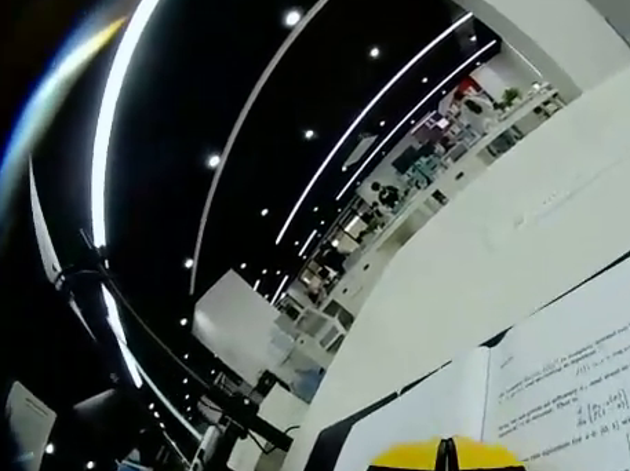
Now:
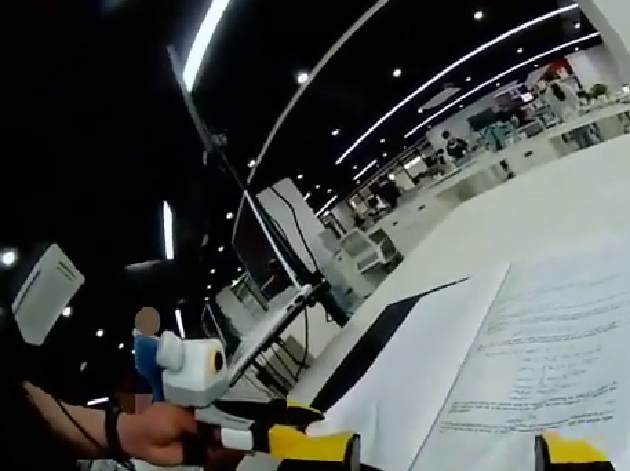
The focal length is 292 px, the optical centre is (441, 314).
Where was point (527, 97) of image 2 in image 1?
[443, 123]
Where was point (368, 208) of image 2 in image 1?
[321, 280]
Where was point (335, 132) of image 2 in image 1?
[265, 212]
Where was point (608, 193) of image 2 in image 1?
[607, 155]
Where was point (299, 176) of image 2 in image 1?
[243, 266]
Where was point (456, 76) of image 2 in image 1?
[370, 123]
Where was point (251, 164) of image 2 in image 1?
[189, 264]
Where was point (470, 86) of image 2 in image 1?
[386, 130]
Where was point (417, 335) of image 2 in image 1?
out of view
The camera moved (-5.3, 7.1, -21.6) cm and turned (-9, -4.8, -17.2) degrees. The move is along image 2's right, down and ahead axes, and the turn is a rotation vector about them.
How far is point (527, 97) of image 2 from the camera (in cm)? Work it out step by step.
Same point in image 1: (443, 123)
Lens distortion: too large to triangulate
Depth ≈ 373.9 cm
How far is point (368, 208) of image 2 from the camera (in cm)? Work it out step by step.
Same point in image 1: (321, 280)
Lens distortion: too large to triangulate
Depth ≈ 517.3 cm
